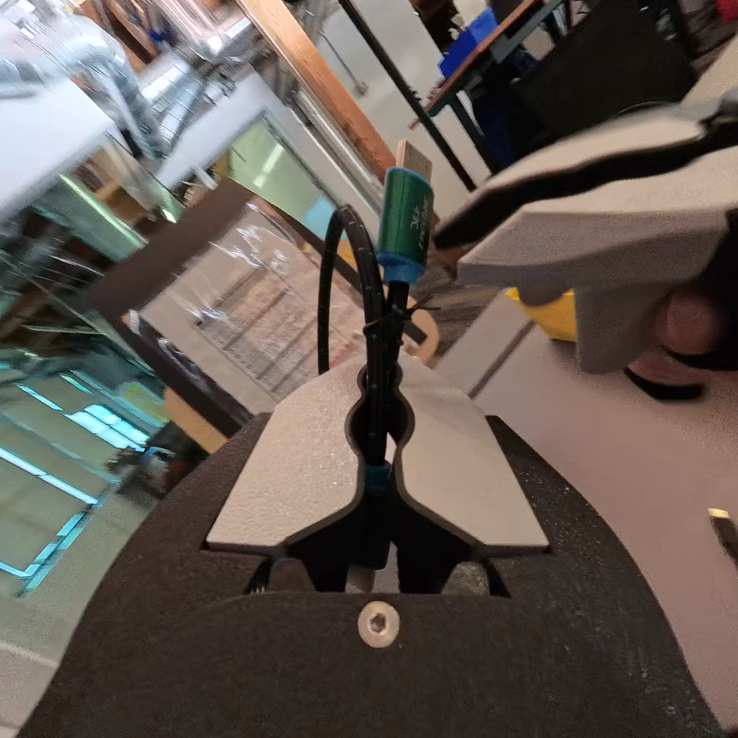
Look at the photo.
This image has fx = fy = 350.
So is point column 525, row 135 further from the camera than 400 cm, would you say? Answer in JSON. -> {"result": false}
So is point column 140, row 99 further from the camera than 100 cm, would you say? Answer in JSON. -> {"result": true}
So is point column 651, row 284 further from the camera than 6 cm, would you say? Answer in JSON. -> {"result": true}
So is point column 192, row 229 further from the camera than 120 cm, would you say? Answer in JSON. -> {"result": false}
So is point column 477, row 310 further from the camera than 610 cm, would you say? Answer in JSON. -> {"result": false}
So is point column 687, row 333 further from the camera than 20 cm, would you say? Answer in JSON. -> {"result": false}
